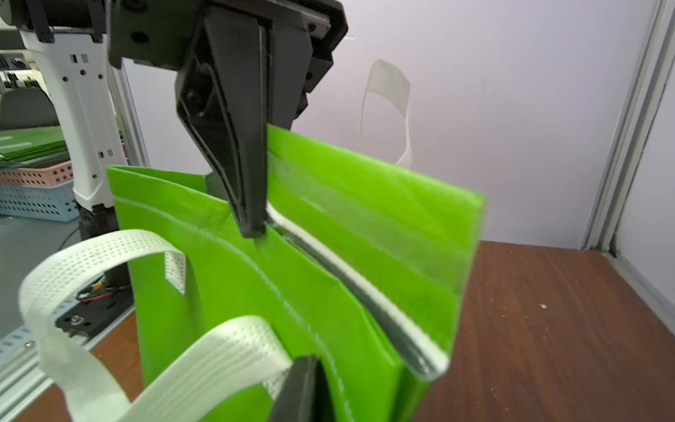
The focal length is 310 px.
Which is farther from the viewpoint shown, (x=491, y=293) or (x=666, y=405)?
(x=491, y=293)

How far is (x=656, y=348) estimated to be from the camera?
38.8cm

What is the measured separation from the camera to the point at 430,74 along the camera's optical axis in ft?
1.843

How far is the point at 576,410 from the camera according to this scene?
327mm

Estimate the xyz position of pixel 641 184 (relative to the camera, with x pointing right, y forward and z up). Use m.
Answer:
(0.496, 0.537, 0.043)

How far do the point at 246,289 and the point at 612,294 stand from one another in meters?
0.554

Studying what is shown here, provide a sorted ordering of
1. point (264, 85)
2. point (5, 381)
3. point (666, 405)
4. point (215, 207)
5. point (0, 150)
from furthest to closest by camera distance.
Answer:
1. point (0, 150)
2. point (5, 381)
3. point (666, 405)
4. point (215, 207)
5. point (264, 85)

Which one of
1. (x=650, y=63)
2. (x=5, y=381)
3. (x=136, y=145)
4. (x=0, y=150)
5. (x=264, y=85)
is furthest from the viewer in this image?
(x=0, y=150)

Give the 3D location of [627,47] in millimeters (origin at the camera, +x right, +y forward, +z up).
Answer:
(431, 479, 229)

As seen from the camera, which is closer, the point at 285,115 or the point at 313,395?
the point at 313,395

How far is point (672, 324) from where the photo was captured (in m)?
0.420

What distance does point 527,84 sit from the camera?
20.92 inches

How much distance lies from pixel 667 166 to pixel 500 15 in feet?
1.103

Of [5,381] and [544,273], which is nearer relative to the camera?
[5,381]

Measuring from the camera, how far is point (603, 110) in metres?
0.517

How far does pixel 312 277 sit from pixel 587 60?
617 mm

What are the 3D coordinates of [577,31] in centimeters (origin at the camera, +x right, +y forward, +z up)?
(36.6, 48.8, 25.8)

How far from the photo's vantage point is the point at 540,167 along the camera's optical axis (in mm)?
573

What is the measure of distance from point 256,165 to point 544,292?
515mm

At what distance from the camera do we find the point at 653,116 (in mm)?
503

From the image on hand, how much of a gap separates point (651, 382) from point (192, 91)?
0.497 m

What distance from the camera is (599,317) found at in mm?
434

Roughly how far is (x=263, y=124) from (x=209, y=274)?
75 mm
